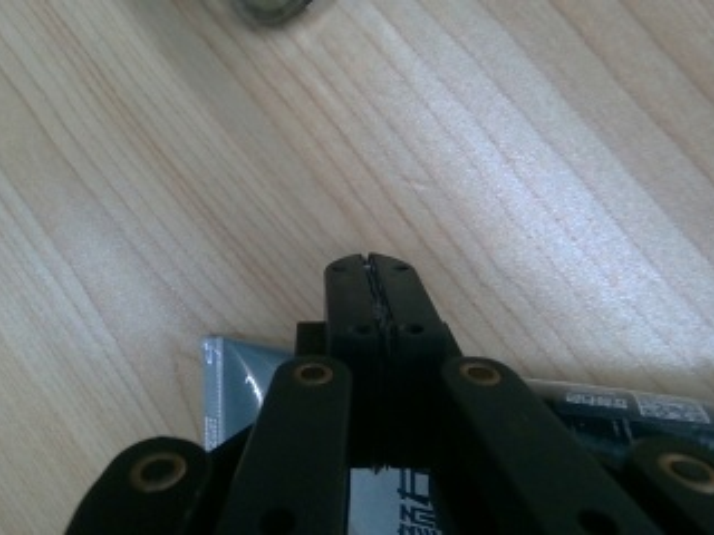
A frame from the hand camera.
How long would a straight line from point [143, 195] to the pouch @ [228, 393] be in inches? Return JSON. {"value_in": 2}
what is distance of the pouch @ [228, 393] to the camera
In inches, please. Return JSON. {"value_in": 4}
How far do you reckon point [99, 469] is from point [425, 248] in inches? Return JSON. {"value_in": 4}
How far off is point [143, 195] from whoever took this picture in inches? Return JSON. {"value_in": 5}
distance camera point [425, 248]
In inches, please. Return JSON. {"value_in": 5}
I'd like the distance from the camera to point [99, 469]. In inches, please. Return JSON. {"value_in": 5}
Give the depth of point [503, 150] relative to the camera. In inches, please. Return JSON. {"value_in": 4}
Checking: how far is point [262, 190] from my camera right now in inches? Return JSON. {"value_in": 5}
